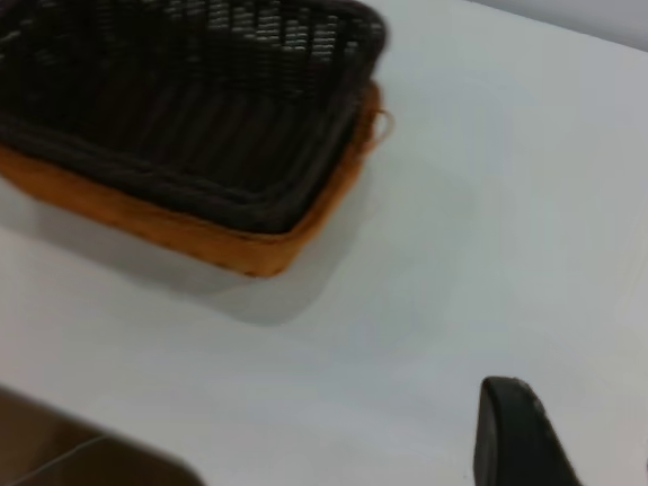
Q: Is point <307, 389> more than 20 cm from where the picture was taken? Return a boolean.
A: True
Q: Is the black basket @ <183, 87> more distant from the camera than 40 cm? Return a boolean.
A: True
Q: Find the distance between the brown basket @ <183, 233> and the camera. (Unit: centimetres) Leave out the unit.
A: 49.4
